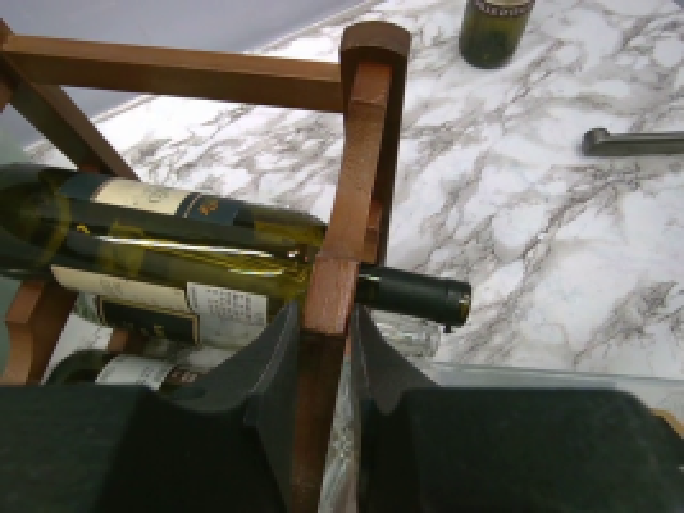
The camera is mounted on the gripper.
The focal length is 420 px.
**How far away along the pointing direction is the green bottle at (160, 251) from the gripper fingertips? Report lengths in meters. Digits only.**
0.071

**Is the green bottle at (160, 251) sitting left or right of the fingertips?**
left

